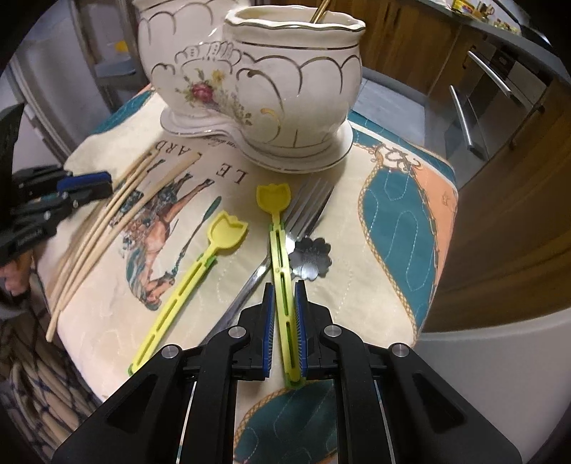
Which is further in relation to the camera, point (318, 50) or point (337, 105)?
point (337, 105)

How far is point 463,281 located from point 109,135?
65.2 cm

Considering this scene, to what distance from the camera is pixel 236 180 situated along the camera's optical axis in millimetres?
169

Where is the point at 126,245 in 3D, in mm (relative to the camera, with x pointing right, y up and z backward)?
(-127, -8, -141)

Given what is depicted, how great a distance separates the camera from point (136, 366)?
0.105 m

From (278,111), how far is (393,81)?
5.186 ft

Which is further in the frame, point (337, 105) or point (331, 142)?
point (331, 142)

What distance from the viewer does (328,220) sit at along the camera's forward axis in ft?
0.519

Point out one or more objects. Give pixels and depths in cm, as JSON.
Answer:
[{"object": "yellow tulip stick", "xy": [282, 250], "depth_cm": 14.3}, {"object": "fork", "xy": [306, 203], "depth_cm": 16.3}, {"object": "white ceramic holder", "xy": [286, 89], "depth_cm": 9.4}]

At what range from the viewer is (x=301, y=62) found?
0.268 feet

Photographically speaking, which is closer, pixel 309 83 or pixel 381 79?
pixel 309 83

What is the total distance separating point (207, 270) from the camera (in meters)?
0.139

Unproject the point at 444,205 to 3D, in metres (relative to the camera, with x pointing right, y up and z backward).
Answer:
(0.151, 0.029, -0.169)

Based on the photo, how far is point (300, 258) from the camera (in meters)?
0.146

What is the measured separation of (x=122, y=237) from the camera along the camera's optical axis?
143 millimetres

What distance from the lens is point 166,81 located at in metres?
0.111

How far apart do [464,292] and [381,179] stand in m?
0.348

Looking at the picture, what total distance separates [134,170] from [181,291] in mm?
134
